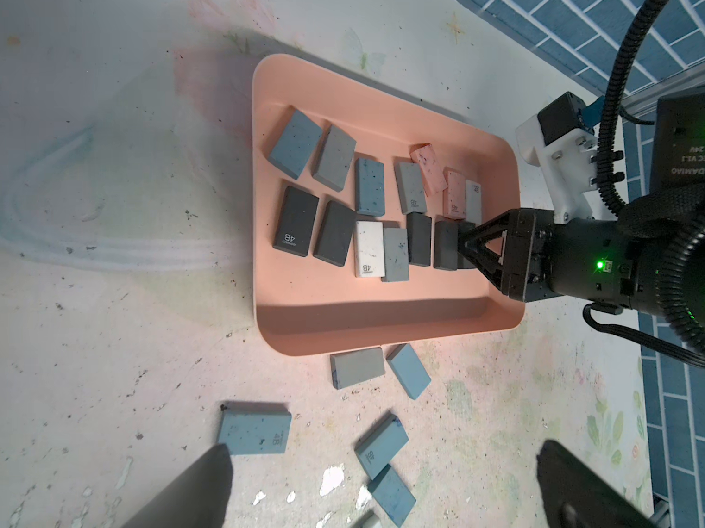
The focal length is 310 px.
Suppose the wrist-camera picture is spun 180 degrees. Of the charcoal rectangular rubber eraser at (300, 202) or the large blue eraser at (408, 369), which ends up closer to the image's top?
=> the large blue eraser
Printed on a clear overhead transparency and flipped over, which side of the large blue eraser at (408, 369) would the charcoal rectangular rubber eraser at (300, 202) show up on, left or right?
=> right
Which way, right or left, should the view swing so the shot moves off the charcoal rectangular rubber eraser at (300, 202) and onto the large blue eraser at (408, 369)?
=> right
